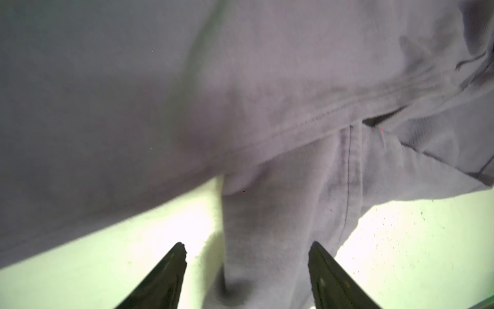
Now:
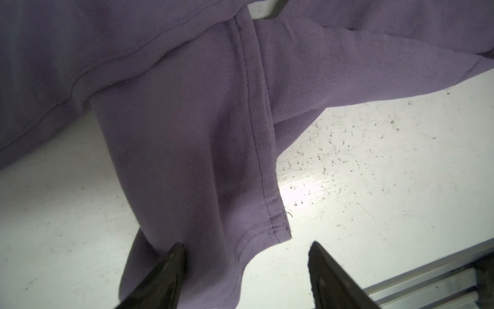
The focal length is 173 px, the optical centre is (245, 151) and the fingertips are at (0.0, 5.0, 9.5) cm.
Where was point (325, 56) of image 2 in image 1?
[403, 168]
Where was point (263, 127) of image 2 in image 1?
[355, 208]
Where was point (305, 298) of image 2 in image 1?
out of view
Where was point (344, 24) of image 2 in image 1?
[411, 145]
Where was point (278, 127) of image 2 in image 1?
[362, 210]
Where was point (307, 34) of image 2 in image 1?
[394, 148]
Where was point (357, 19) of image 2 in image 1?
[414, 142]
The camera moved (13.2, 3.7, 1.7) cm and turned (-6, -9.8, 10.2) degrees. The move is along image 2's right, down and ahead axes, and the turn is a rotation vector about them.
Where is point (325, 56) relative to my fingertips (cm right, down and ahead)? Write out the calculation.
Same point in image 1: (403, 168)
Lens distortion: small
Without the rotation = (403, 168) rotated by (6, 9.8, -10.2) degrees = (468, 114)
Shift in x = 468 - 325 = 143 px
Pixels from centre = 468 - 245 = 223 px
Depth = (focal length × move right - pixels from centre × move ahead) / shift = (173 × 13.2 - 223 × 1.7) / 143 = (2283.6 - 379.1) / 143 = 1904.5 / 143 = 13.3 cm
Right of the camera ≈ 6.2 cm
Down from the camera ≈ -6.9 cm
Offset = (right, down, depth) - fingertips = (6.2, -6.9, 13.3) - (0.0, 5.0, 9.5) = (6.2, -11.9, 3.8) cm
Would closing now pinch that exact spot? no
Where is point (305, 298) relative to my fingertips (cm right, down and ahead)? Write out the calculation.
Same point in image 1: out of view, so can't triangulate
Depth by eye ≈ 18.4 cm
Right of the camera ≈ 6.4 cm
Down from the camera ≈ 14.6 cm
Offset = (right, down, depth) - fingertips = (6.4, 14.6, 18.4) - (0.0, 5.0, 9.5) = (6.4, 9.6, 8.9) cm
Would closing now pinch that exact spot? no
